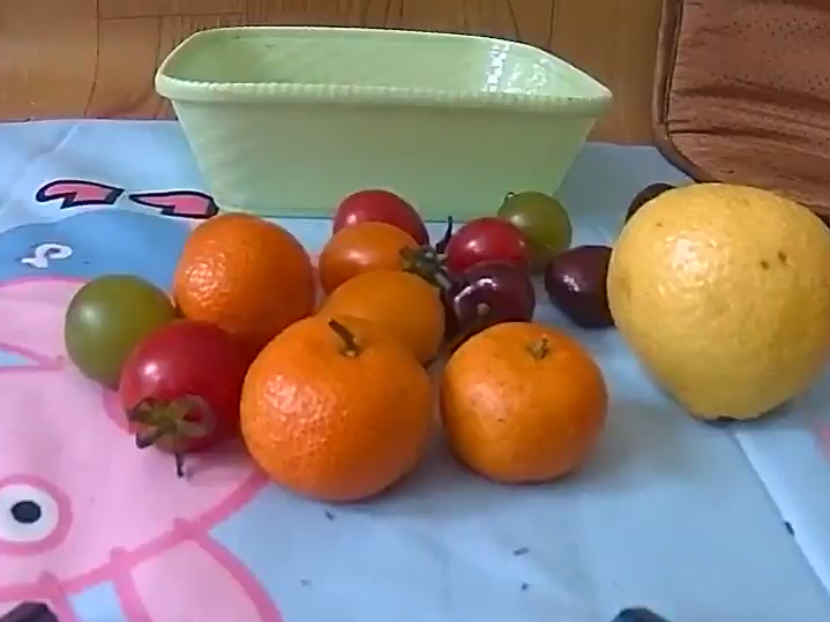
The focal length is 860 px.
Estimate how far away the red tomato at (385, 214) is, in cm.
27.6
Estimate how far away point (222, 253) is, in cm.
21.5
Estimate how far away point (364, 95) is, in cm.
27.4
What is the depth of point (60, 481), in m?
0.188
